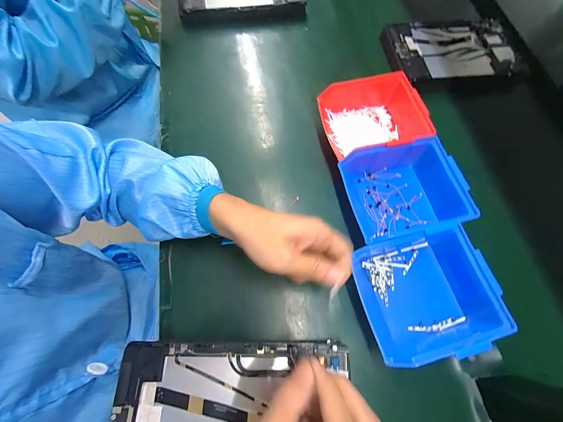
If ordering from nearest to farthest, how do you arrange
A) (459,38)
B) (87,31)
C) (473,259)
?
(473,259), (87,31), (459,38)

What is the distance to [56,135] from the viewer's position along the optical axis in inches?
11.62

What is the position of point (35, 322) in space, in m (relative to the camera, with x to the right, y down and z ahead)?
(-0.216, 0.099, 0.221)

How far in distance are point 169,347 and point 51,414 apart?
97 millimetres

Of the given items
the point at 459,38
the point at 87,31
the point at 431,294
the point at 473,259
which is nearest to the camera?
the point at 473,259

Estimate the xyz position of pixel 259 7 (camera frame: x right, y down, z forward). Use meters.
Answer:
(-0.044, -0.399, 0.493)

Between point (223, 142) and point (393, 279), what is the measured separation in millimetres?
324

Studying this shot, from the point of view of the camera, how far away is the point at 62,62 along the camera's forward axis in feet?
1.332

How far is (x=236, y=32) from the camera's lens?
49.6 centimetres

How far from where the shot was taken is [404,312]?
316 millimetres

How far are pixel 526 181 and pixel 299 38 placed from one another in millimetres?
512

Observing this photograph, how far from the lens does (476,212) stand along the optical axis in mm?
296

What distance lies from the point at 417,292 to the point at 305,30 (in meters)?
0.519

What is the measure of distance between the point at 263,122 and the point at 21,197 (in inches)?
12.36

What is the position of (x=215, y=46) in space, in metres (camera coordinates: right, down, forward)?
(-0.129, -0.319, 0.487)

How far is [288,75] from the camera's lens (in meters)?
0.449

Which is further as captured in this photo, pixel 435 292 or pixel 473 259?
pixel 435 292

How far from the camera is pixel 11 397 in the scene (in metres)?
0.190

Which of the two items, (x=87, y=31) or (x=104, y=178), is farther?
(x=87, y=31)

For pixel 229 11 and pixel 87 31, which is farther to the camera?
pixel 229 11

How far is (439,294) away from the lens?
327 mm

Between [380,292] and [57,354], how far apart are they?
347mm

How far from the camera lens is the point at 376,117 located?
418 millimetres
